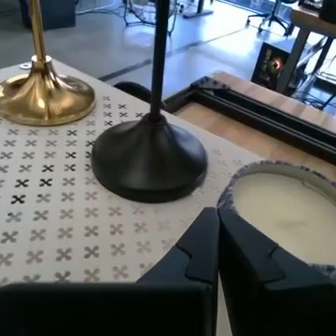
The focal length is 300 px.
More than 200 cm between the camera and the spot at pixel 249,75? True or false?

True.

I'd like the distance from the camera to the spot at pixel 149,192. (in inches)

That's 6.7 in.

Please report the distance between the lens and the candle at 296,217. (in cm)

13.3 cm from the camera.

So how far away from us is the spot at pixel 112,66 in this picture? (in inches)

About 112.3 in from the camera.

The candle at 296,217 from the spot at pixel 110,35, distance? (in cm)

Estimated: 379.4 cm.

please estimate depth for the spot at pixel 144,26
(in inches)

Looks like 157.2 in.

